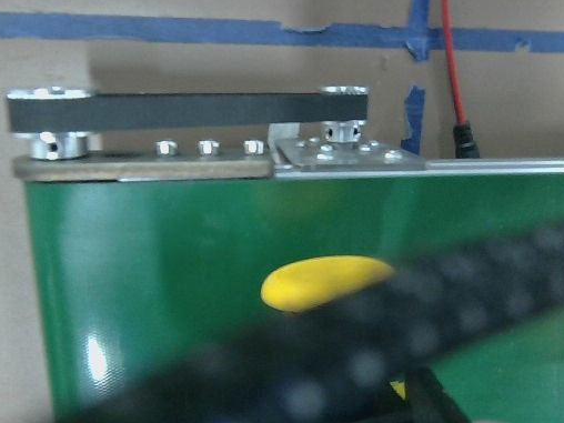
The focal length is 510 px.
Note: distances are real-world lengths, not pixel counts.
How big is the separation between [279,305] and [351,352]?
0.039 m

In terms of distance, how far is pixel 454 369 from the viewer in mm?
189

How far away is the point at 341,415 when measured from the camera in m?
0.126

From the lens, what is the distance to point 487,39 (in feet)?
0.777

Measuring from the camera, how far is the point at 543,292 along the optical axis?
0.167 m

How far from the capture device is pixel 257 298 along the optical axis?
17.7 centimetres

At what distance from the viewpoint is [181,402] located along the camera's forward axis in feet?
0.414

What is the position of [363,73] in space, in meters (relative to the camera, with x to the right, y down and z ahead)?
(0.037, -0.063, 0.234)

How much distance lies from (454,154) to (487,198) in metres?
0.078

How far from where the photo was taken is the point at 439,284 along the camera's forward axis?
0.155 metres

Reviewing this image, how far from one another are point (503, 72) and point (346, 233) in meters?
0.131

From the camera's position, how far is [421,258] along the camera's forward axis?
0.179 m

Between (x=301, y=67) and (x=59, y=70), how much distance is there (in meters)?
0.102

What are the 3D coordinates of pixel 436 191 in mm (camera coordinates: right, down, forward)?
(53, -7, 174)

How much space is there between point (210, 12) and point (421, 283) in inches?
5.66

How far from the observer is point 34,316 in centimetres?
24.6

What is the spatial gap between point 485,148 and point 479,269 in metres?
0.111

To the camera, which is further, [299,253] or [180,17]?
[180,17]

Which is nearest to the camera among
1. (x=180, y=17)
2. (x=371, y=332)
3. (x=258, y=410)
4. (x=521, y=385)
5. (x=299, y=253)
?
(x=258, y=410)

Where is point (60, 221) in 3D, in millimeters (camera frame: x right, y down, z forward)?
(-68, 3, 161)

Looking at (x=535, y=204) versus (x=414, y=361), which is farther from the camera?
(x=535, y=204)

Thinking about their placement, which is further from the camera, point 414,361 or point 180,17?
point 180,17

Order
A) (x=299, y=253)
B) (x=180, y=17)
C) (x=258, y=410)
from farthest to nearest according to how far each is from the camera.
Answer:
(x=180, y=17) > (x=299, y=253) > (x=258, y=410)
